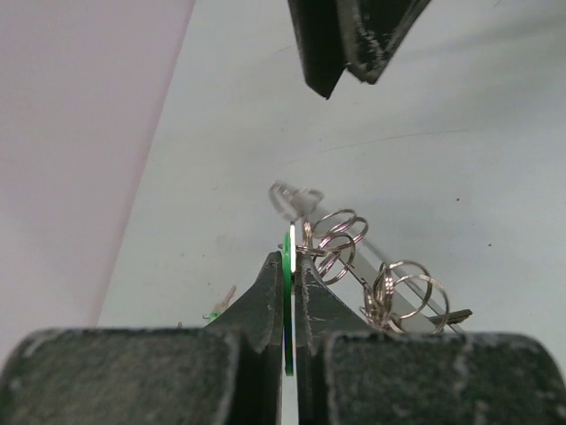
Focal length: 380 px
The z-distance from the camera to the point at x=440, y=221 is 35.6 cm.
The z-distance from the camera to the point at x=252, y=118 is 58.8 cm.
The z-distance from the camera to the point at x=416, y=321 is 33.3 cm.
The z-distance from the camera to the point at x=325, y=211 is 44.5 cm.
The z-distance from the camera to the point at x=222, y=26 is 73.7 cm.
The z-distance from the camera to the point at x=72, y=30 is 66.2 cm.
